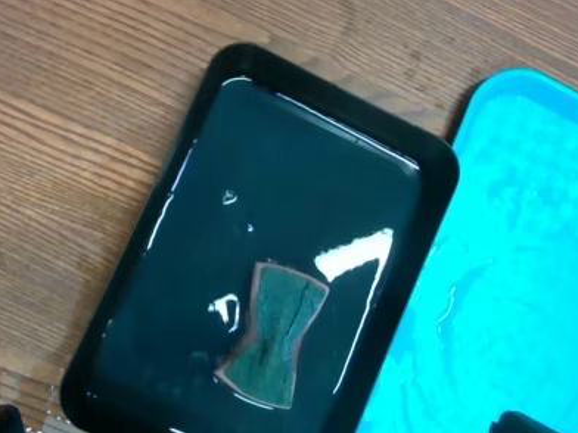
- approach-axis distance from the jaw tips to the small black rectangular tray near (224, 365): 192 millimetres
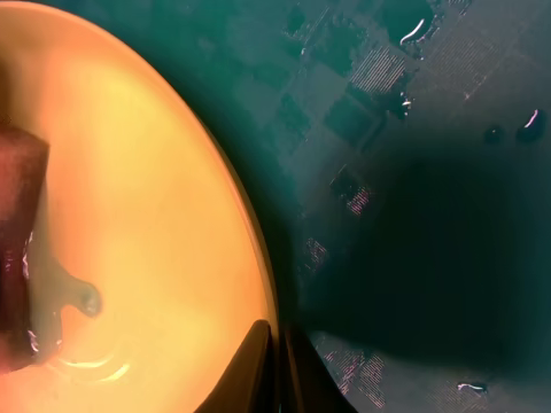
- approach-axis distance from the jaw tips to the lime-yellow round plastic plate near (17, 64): 63 millimetres
